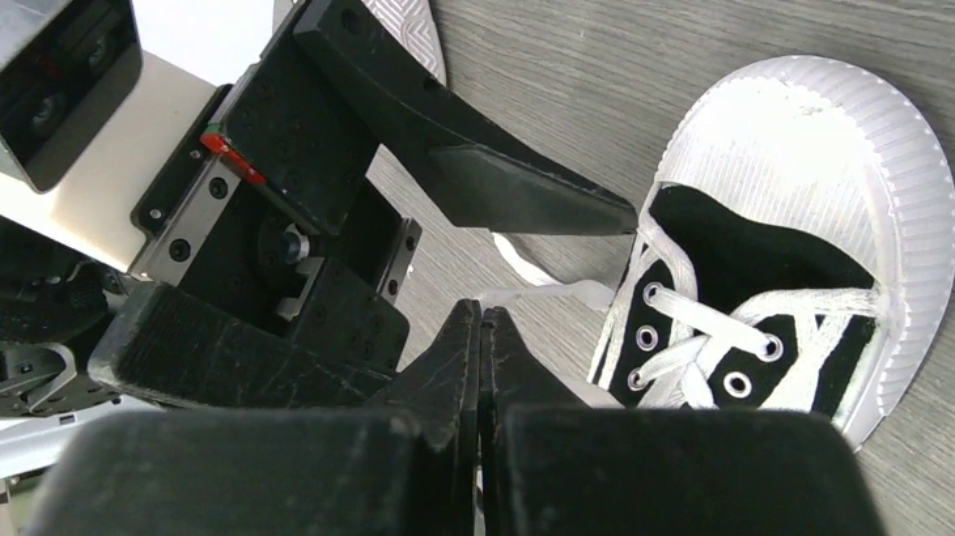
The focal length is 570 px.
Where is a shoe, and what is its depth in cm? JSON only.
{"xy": [781, 300], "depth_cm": 16.8}
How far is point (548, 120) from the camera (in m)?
0.29
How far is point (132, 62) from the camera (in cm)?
13.8
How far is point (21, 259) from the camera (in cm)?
17.4
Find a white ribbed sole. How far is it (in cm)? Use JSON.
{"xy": [904, 194], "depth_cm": 15.2}
